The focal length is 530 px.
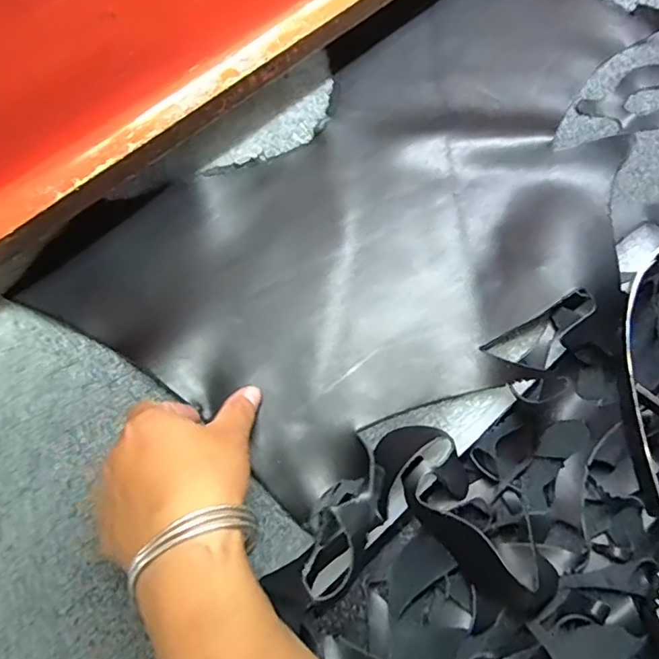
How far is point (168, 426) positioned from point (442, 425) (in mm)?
180

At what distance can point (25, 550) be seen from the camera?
1.213ft

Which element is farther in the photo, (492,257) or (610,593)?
(492,257)

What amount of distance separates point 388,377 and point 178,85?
26.4 cm

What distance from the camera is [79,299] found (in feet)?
1.379

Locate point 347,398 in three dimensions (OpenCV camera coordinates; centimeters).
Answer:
(1.4, 4.8, 38.3)

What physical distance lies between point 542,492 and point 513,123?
11.84 inches

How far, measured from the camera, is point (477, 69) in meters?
0.453

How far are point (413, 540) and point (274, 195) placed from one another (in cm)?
27.9

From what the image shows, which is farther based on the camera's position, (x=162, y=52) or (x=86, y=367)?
(x=86, y=367)

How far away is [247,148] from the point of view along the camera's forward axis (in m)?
0.448

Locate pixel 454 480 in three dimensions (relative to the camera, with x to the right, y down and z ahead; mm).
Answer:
(87, 103, 373)

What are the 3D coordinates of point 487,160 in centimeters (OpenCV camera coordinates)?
(13.4, -14.4, 42.9)

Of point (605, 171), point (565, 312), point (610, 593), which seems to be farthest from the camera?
point (605, 171)

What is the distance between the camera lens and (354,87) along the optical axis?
0.461m

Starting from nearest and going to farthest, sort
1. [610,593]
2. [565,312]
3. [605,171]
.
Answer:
[610,593] < [565,312] < [605,171]

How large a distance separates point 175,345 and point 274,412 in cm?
8.9

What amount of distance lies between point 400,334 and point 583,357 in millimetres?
139

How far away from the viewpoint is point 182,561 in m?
0.263

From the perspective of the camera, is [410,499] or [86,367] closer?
[410,499]

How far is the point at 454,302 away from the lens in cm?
39.5

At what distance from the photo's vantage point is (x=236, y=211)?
425 millimetres

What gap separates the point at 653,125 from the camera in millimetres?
431
